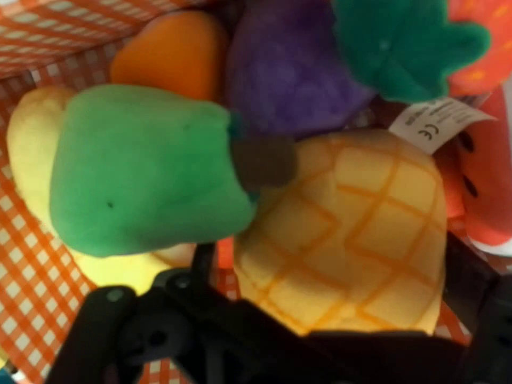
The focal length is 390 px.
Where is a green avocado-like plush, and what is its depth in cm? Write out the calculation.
Pixel: (149, 195)
Edge pixels: (51, 180), (228, 151)
Apparent size = √((228 - 51)² + (180 - 151)²) = 179 px
True size ≈ 5.6 cm
Depth = focal length × true size / apparent size = 390 × 5.6 / 179 = 12.2 cm
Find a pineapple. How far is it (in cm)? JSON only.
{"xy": [338, 263], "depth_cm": 12.0}
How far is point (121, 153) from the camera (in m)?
0.114
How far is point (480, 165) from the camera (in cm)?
14.1
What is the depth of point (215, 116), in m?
0.117
